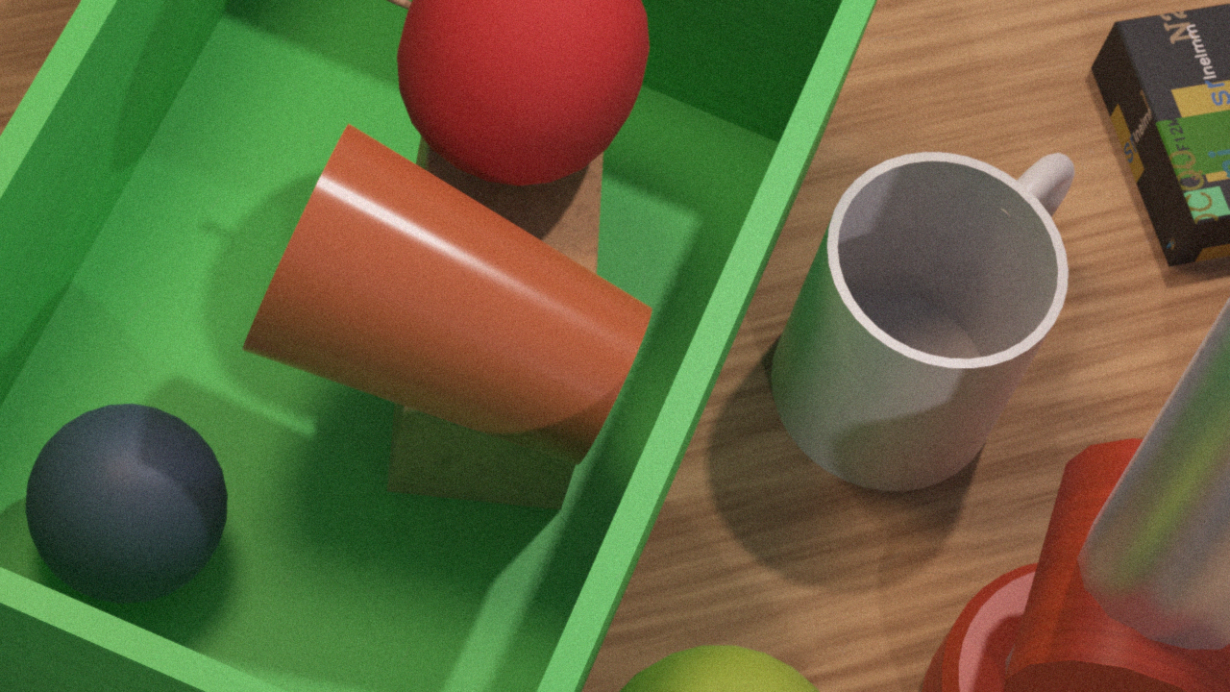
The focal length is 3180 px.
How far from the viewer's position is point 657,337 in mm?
986

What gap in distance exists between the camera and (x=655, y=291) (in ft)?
3.260

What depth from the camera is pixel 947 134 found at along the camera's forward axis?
3.415 feet

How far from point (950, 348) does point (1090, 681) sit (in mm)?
187

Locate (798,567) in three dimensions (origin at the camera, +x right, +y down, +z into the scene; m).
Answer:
(0.055, 0.067, 0.960)

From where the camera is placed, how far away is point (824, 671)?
37.24 inches

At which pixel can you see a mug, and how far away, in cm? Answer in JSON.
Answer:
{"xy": [934, 293], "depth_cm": 100.0}

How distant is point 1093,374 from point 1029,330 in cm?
6.6

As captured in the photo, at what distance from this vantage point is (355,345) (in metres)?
0.852

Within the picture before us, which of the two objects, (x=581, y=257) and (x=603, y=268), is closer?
(x=581, y=257)

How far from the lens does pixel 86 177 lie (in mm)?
927

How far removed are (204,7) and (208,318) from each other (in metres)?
0.099

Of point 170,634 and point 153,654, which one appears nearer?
point 153,654

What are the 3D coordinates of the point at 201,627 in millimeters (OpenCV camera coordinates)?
(-120, 81, 919)

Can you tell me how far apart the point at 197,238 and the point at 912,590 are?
244mm

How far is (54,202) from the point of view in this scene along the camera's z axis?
90.1 centimetres

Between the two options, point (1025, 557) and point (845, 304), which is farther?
point (1025, 557)

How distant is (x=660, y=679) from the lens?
875 mm
